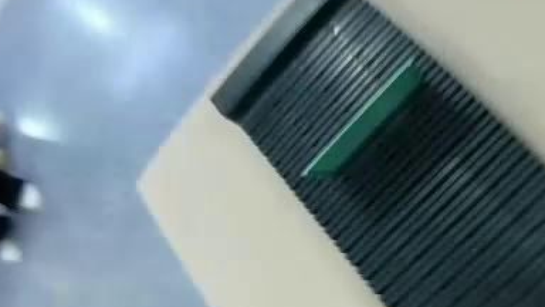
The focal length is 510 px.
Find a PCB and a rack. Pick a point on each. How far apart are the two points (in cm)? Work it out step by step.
PCB: pixel (364, 122), depth ≈ 41.7 cm
Rack: pixel (474, 236), depth ≈ 39.3 cm
Gap in the image plane ≈ 12.6 cm
Depth gap = 41.7 − 39.3 = 2.4 cm
Straight-line distance = √(gap in the image plane² + depth gap²) = √(12.6² + 2.4²) = 12.8 cm
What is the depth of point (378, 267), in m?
0.43
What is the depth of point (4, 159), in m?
2.43
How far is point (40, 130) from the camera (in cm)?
225.7
